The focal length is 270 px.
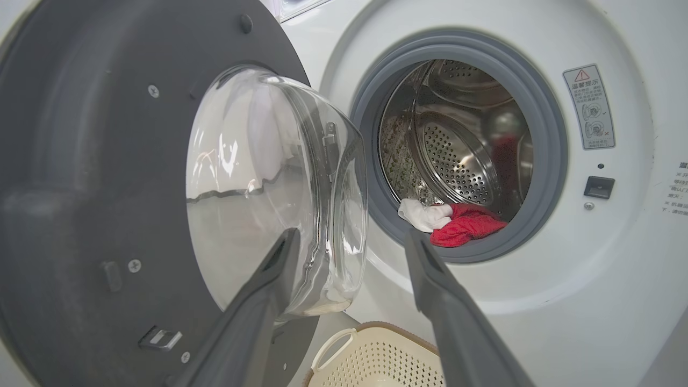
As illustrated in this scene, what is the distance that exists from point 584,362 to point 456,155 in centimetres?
54.8

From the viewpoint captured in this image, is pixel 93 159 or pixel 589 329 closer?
pixel 93 159

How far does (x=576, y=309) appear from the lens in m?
0.301

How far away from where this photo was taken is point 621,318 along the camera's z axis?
0.269m

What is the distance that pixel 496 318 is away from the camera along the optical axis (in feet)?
1.255

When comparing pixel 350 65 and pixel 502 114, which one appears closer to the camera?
pixel 350 65

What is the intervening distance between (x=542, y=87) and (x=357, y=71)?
261 mm

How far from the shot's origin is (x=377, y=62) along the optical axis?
0.394 metres

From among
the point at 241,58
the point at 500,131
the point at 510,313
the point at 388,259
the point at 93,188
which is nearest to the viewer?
the point at 93,188

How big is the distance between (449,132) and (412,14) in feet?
1.468

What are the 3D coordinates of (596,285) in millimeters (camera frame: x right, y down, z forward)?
(280, 78, 277)

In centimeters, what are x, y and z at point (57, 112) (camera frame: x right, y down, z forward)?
(-14.1, -5.0, 12.3)

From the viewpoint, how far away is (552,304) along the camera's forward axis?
1.045 feet

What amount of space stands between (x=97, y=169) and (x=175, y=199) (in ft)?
0.155

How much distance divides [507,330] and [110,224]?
468 mm

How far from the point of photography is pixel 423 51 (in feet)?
1.102

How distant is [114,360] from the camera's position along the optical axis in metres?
0.134

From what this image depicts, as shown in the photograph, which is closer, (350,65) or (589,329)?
(589,329)

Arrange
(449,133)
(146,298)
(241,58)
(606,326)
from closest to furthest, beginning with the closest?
(146,298) → (241,58) → (606,326) → (449,133)

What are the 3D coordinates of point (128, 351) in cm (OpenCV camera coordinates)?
(-11.8, 7.6, 14.0)

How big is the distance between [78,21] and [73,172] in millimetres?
85

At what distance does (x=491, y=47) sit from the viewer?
281 mm

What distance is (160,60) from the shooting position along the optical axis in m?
0.168
